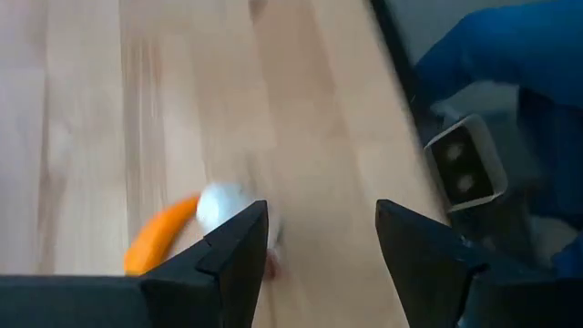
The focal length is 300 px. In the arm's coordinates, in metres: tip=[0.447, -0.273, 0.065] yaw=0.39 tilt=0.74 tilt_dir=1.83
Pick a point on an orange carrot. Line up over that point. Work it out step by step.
Orange carrot: pixel (160, 241)
Where the gripper would land: (299, 241)
Error right in the picture: about -0.074 m
Error up in the picture: about -0.002 m
Picture right, in the arm's axes = (cos(yaw), sin(yaw)) = (cos(0.39), sin(0.39)) = (0.925, 0.380)
Picture up, in the arm's axes = (-sin(yaw), cos(yaw)) = (-0.380, 0.925)
Move = error right * picture right + error up * picture up = -0.074 * (0.925, 0.380) + (-0.002) * (-0.380, 0.925) = (-0.068, -0.030) m
New position = tip + move = (0.447, -0.273) + (-0.068, -0.030) = (0.379, -0.303) m
Distance to move = sqrt((-0.068)^2 + (-0.030)^2) = 0.074 m
Lined up before the move (within 0.02 m)? 0.074 >= 0.02, so no
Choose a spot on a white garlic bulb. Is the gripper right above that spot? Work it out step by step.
White garlic bulb: pixel (221, 205)
Where the gripper would land: (299, 241)
Error right in the picture: about -0.041 m
Error up in the picture: about 0.013 m
Picture right, in the arm's axes = (cos(yaw), sin(yaw)) = (cos(0.39), sin(0.39)) = (0.925, 0.380)
Picture up, in the arm's axes = (-sin(yaw), cos(yaw)) = (-0.380, 0.925)
Move = error right * picture right + error up * picture up = -0.041 * (0.925, 0.380) + 0.013 * (-0.380, 0.925) = (-0.043, -0.004) m
New position = tip + move = (0.447, -0.273) + (-0.043, -0.004) = (0.404, -0.277) m
Distance to move = sqrt((-0.043)^2 + (-0.004)^2) = 0.043 m
Lined up (within 0.02 m)? 0.043 >= 0.02, so no
